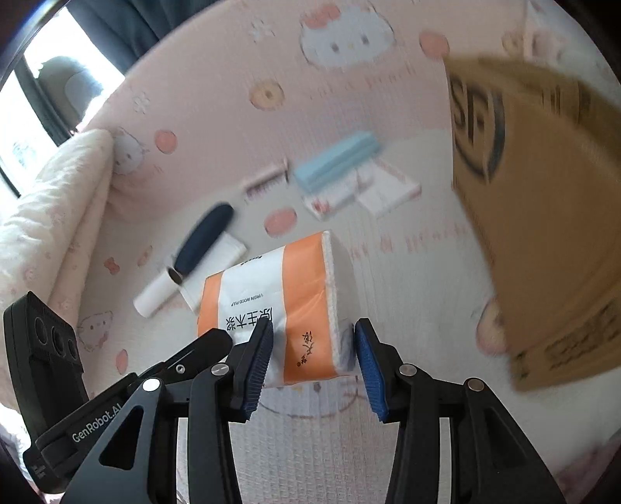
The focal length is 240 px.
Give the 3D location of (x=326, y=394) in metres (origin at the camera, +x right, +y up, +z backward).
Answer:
(0.014, -0.132, -0.211)

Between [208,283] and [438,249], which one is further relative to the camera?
[438,249]

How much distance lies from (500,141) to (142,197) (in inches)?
30.20

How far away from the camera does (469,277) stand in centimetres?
22.1

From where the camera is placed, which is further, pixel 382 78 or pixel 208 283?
pixel 382 78

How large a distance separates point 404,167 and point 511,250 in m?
0.24

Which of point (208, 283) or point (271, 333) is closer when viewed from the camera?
point (271, 333)

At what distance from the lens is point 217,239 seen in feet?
1.31

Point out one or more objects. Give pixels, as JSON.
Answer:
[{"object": "SF cardboard box", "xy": [543, 232]}]

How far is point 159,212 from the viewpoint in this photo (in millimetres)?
575

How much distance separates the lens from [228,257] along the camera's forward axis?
0.36m

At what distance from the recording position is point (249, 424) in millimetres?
213

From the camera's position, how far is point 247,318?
0.14 meters

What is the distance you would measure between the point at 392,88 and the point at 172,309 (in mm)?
566

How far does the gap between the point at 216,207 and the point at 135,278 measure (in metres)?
0.29

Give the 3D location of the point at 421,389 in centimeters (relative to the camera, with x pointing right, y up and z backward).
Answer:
(3.7, -4.3, -6.6)

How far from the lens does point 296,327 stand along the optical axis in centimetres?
12.0

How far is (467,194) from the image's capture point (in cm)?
23.6
